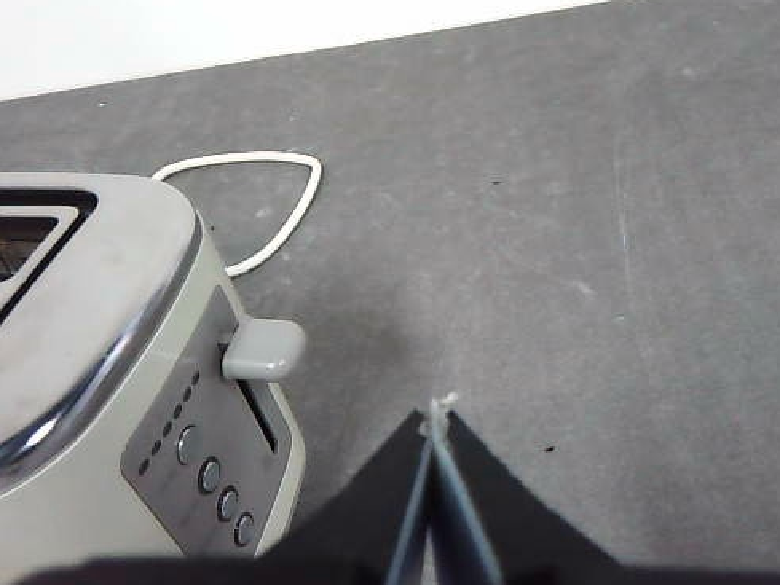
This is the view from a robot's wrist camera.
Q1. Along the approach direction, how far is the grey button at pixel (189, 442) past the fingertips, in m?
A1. About 0.107 metres

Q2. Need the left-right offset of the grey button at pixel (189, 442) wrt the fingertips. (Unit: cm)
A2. 9.2 centimetres left

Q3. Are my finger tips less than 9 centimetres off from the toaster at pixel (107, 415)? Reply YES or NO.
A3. NO

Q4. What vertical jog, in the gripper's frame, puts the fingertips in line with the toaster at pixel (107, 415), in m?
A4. 0.044 metres down

